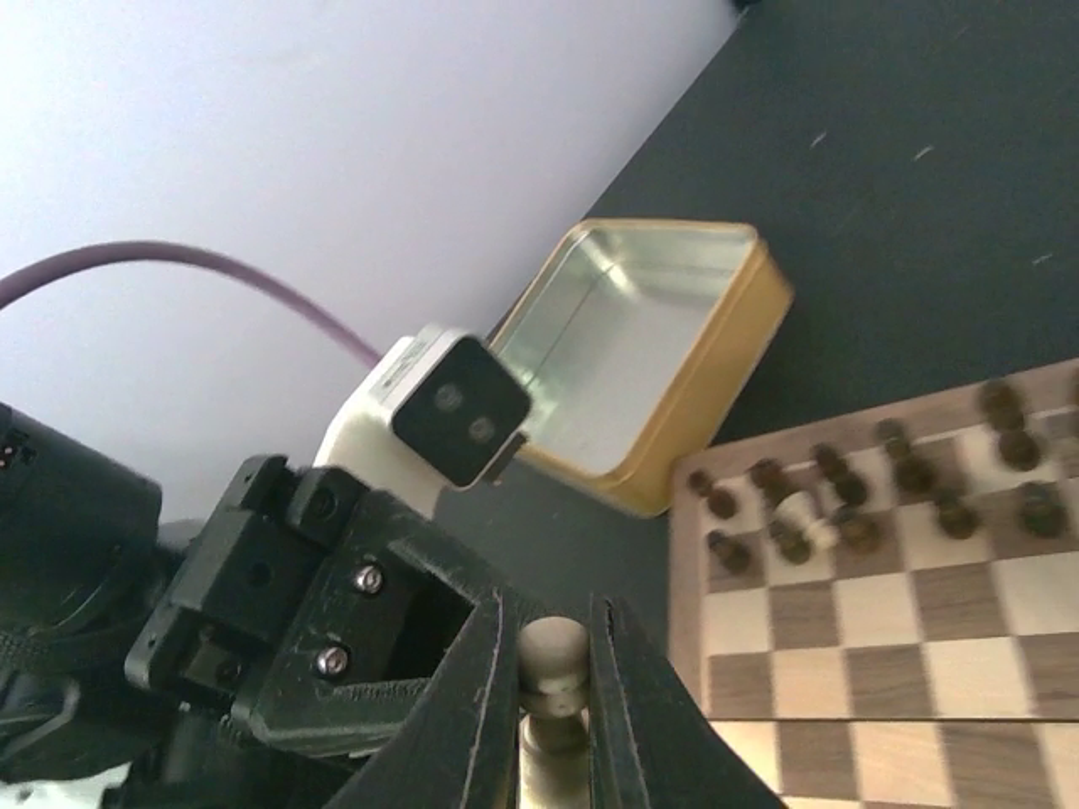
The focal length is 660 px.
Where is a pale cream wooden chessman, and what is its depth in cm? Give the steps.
Location: (799, 513)
Edges: (786, 498), (834, 546)
Apparent span = √((834 − 786)² + (546 − 498)²) = 68 px
True span ≈ 2.9 cm
Depth = focal length × true span / apparent span = 660 × 2.9 / 68 = 28.1 cm
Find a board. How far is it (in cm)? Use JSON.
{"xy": [870, 681], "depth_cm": 26.4}
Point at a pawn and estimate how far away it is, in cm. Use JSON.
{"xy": [732, 551], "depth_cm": 31.4}
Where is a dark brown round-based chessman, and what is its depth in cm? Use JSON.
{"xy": [1042, 514], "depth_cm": 24.2}
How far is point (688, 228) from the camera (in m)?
0.441
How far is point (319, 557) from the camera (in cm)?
17.3
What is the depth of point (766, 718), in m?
0.281
